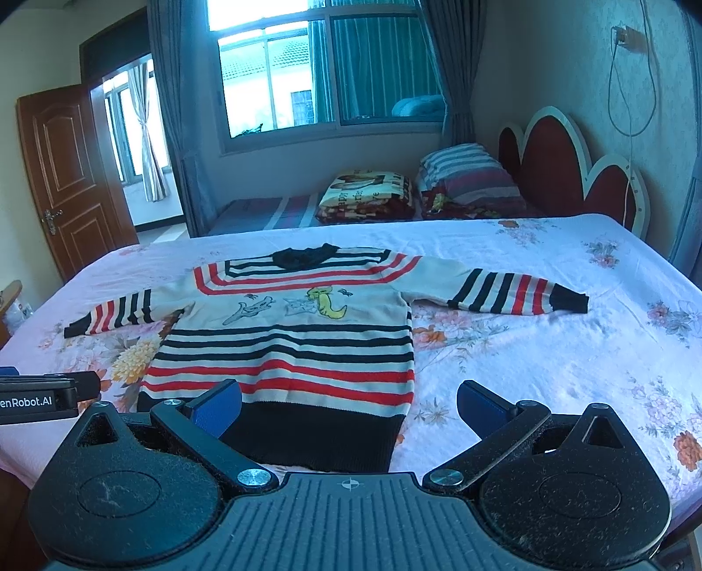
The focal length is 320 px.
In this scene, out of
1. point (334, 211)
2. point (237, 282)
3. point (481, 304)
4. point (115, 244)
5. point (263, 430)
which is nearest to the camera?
point (263, 430)

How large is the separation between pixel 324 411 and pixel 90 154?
112.34 inches

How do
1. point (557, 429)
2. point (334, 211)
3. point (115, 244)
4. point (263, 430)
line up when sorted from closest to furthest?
point (557, 429)
point (263, 430)
point (334, 211)
point (115, 244)

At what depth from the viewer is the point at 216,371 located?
520 mm

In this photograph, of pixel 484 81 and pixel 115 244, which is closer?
pixel 484 81

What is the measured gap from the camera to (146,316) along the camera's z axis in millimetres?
649

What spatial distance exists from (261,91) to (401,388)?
2.539 meters

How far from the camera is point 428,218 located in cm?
163.2

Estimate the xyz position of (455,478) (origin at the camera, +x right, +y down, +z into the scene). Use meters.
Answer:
(0.021, 0.035, 0.057)

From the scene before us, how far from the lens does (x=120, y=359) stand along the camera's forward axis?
548 millimetres

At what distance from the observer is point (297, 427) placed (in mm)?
425

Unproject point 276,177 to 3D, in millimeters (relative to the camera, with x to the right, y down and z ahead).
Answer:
(-516, -912, 2192)

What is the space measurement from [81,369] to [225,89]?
2.191 meters

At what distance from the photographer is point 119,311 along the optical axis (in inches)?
25.78

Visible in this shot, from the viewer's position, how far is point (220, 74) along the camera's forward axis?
5.861ft

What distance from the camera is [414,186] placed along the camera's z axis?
201.1 cm

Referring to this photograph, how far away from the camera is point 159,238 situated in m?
3.321

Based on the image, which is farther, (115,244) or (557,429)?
(115,244)

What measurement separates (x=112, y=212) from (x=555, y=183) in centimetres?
321.7

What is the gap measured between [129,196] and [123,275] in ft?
12.099

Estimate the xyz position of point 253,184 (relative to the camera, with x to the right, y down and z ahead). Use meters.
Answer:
(-0.689, -0.874, 2.217)

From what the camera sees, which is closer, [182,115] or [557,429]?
[557,429]

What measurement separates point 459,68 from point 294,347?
85.69 inches
